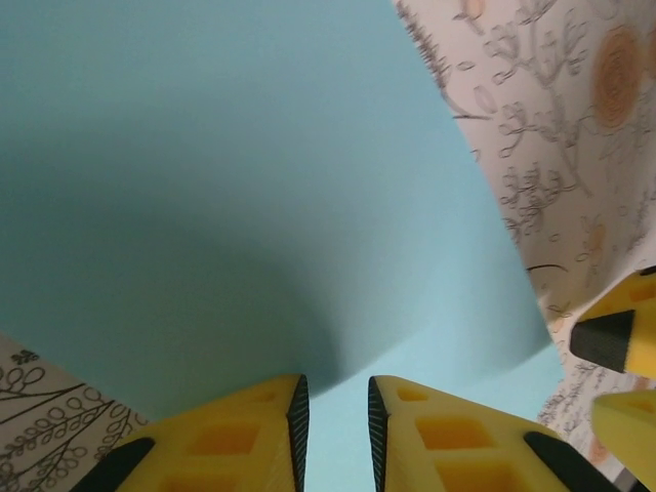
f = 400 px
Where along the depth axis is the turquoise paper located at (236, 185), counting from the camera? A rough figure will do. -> 0.08 m
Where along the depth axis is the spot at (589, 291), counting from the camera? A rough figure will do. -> 0.18 m
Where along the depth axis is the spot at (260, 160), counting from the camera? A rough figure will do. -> 0.08 m
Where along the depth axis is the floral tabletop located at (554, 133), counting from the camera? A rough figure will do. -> 0.14 m
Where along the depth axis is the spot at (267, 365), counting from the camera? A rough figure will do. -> 0.09 m
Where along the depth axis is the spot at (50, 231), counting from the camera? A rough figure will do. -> 0.07 m
